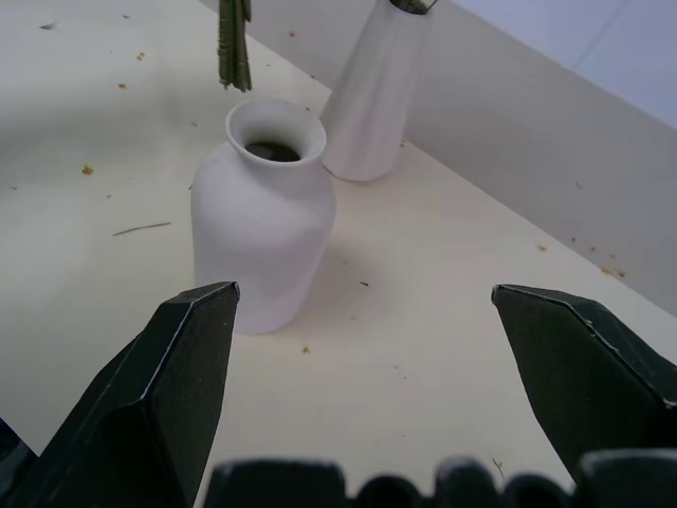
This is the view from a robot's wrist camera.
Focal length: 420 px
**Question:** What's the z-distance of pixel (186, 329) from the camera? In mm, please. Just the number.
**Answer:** 72

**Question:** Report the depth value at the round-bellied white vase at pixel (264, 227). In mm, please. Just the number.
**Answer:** 208

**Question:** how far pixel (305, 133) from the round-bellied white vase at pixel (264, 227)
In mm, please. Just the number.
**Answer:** 52

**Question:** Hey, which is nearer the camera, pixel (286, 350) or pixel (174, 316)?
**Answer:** pixel (174, 316)

